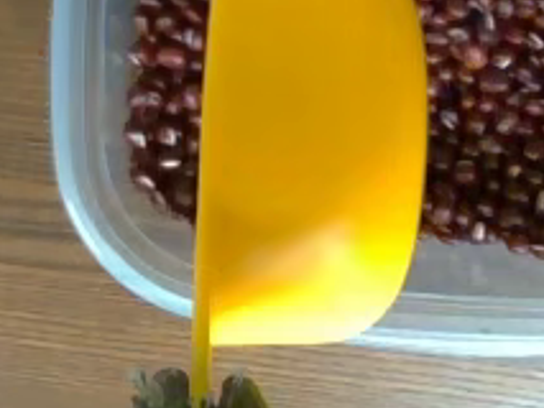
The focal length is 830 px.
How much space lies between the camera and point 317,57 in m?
0.107

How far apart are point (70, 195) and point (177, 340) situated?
0.327ft

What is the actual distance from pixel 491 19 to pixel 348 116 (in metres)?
0.113

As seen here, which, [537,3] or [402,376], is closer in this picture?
[537,3]

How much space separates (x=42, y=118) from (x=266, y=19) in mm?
169

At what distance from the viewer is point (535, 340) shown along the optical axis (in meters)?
0.183

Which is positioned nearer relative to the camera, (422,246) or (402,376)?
(422,246)

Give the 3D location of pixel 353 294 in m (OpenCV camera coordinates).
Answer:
(0.010, 0.012, 0.111)

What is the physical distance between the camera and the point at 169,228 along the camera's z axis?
204 mm

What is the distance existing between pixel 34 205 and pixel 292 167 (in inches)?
7.10

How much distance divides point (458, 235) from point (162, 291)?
80 millimetres

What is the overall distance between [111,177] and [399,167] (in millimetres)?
100

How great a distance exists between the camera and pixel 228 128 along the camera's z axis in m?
0.103

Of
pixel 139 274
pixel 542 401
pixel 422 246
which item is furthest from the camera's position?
pixel 542 401

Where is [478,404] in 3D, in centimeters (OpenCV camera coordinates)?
(6.3, 6.1, 26.9)

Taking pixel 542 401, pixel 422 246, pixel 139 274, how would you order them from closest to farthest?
pixel 139 274
pixel 422 246
pixel 542 401

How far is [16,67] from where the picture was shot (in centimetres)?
25.6

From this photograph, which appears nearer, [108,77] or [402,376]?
[108,77]

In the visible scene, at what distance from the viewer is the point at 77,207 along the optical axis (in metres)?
0.186

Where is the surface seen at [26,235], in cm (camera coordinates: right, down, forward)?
(-8.0, 1.0, 26.9)

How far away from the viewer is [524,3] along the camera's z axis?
8.01 inches

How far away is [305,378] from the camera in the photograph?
27.2cm

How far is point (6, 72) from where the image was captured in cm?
25.7
